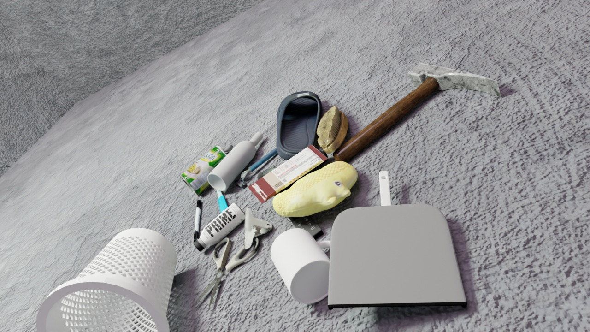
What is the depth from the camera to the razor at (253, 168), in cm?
99.7
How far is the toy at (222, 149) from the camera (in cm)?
115.9
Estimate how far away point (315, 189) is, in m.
0.734
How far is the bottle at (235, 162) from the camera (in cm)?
103.2
